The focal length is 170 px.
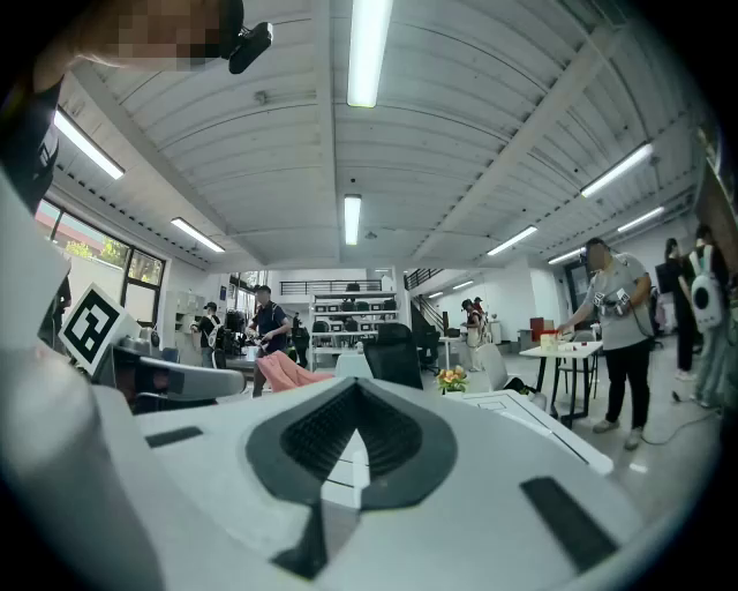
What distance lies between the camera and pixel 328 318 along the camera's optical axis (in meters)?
3.74

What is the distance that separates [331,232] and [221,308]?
13.324ft

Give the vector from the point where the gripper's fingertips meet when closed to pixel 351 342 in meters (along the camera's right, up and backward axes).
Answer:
(-0.174, -0.959, -3.599)

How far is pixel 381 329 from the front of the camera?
1349 millimetres

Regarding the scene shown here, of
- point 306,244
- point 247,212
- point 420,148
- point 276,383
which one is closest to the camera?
point 276,383

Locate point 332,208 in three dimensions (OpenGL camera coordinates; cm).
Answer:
(-37.3, 122.1, -226.4)

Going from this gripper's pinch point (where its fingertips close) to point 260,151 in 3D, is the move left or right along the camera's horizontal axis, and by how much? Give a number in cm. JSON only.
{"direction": "left", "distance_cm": 102.4}

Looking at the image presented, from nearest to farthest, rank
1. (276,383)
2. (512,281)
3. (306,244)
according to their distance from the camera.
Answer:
(276,383) < (306,244) < (512,281)

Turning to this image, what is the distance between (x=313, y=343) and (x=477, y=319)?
3616 millimetres

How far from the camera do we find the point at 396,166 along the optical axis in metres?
1.77

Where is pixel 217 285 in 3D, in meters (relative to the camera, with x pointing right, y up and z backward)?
(-4.120, 0.294, -4.228)

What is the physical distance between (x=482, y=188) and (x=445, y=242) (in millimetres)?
1829

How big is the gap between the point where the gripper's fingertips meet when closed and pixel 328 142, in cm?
185.8

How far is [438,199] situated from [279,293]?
4.43m

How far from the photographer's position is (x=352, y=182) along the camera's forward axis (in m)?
2.02

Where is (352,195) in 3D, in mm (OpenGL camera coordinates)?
(-79, 1121, -1788)

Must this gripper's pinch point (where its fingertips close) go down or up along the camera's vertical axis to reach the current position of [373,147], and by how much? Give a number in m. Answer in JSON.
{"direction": "up", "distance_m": 1.630}

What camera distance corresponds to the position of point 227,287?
4439 mm

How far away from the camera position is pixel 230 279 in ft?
14.67

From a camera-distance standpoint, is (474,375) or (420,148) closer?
(420,148)

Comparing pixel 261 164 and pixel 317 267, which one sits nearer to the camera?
pixel 261 164

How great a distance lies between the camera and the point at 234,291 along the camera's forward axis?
14.993ft

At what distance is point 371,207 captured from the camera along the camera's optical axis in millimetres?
2512

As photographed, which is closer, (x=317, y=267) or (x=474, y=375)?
(x=474, y=375)

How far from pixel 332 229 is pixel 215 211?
77.51 inches

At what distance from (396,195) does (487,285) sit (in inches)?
176.11

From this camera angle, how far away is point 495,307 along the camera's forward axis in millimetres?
4477
